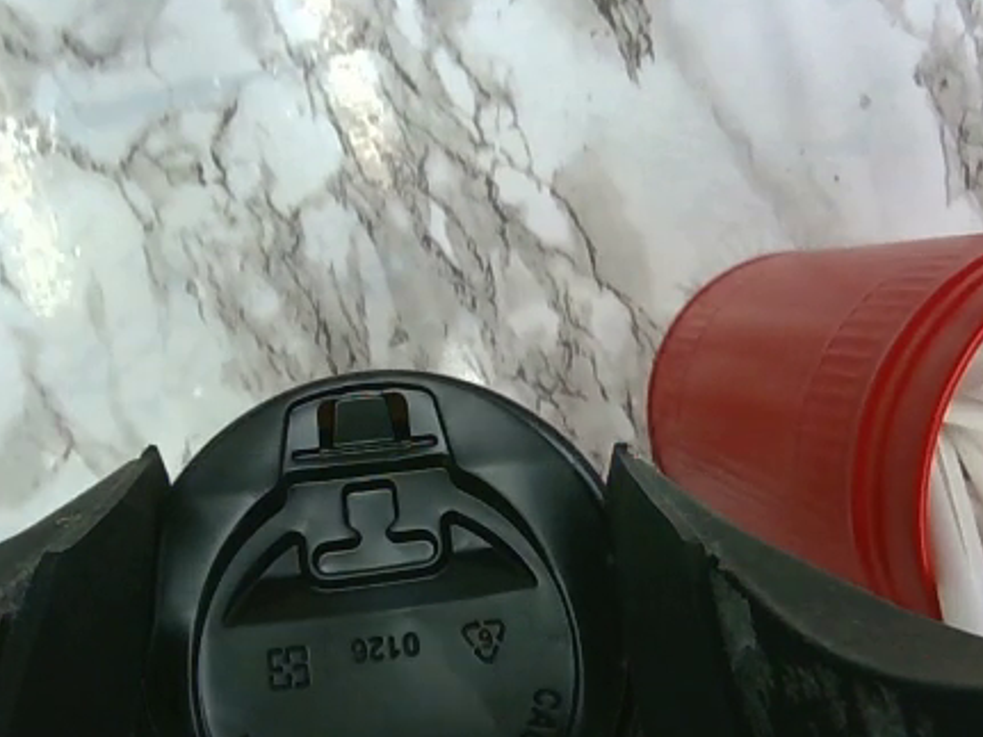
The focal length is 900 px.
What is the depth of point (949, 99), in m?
0.309
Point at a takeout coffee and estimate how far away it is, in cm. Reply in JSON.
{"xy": [372, 706], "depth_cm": 12.6}
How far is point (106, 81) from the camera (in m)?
0.288
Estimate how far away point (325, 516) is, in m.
0.136
